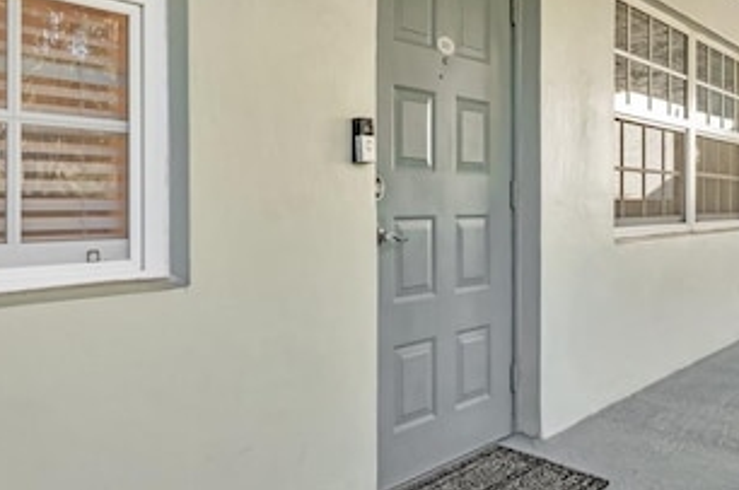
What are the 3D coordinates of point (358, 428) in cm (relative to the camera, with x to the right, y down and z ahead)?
(-4, 58, 208)

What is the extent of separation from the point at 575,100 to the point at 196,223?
7.00 ft

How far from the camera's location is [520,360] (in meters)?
2.96

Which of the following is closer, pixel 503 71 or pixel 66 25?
pixel 66 25

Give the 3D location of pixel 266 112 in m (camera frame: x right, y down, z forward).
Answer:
(-0.29, -0.37, 1.73)

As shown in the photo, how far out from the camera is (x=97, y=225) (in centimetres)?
151

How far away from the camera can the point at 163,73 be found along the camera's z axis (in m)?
1.55

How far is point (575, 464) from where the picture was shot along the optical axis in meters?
2.70

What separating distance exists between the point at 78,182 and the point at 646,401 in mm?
3088

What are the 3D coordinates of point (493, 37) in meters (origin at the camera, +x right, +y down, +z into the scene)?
(0.52, -0.90, 2.78)

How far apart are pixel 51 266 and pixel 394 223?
1.27 metres

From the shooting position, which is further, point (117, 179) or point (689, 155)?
point (689, 155)

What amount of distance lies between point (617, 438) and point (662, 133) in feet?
6.60

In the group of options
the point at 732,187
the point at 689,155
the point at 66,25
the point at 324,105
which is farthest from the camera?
the point at 732,187

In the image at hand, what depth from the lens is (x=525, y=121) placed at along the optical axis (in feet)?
9.39

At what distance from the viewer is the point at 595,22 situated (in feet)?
10.5

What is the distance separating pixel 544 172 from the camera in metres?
2.88

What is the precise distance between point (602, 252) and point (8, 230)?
108 inches

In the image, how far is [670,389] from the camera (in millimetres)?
3736

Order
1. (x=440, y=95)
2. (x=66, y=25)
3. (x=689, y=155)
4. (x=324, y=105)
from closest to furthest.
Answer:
(x=66, y=25) < (x=324, y=105) < (x=440, y=95) < (x=689, y=155)

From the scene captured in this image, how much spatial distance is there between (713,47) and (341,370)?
414 centimetres

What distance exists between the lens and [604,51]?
327cm

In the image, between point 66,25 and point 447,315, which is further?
point 447,315
